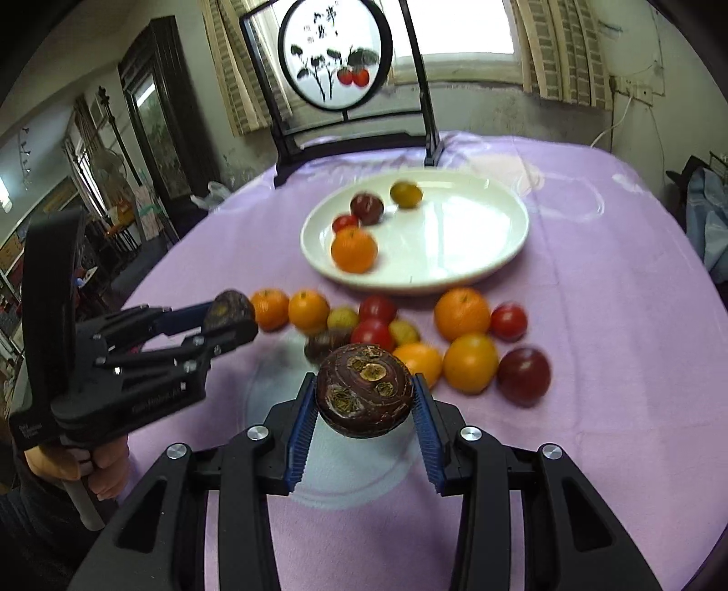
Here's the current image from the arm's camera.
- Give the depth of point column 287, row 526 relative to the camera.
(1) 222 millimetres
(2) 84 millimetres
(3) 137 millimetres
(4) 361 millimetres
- 3
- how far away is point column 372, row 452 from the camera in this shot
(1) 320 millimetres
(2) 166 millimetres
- 2
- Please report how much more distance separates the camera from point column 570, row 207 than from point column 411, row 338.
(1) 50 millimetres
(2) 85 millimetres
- 2
